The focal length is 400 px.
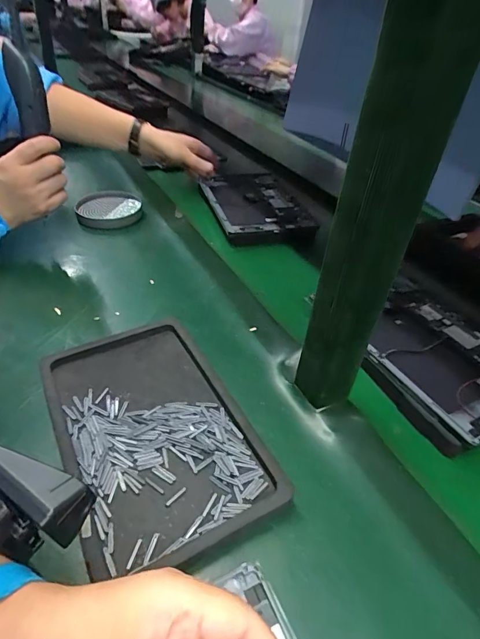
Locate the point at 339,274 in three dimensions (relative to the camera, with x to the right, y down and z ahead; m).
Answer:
(0.079, -0.036, 0.315)

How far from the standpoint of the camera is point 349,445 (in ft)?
1.20

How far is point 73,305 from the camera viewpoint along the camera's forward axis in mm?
513

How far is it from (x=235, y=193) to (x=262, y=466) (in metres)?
0.58

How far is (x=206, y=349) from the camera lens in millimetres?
470

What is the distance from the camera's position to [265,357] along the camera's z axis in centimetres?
45.4

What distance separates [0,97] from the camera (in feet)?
2.25

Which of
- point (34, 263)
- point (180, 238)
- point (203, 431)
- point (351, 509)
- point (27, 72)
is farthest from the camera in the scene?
point (180, 238)

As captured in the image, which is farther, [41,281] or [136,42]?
[136,42]

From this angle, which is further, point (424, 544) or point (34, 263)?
point (34, 263)

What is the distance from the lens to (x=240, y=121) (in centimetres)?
128.5

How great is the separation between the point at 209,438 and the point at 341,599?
155 mm

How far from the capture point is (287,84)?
1526 millimetres

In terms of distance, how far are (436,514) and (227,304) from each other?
0.32m

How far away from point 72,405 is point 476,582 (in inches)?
14.15

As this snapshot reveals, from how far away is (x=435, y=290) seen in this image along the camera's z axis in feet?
1.83

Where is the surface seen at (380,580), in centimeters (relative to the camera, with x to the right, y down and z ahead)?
(10.3, 19.1, 28.9)

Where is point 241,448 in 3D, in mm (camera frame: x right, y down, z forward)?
(1, 114, 352)

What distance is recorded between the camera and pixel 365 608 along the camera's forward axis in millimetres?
278

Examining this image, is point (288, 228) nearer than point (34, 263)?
No

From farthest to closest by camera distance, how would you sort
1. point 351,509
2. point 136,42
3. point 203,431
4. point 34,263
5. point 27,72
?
1. point 136,42
2. point 34,263
3. point 27,72
4. point 203,431
5. point 351,509

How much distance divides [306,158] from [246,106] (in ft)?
1.98

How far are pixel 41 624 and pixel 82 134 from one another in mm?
852
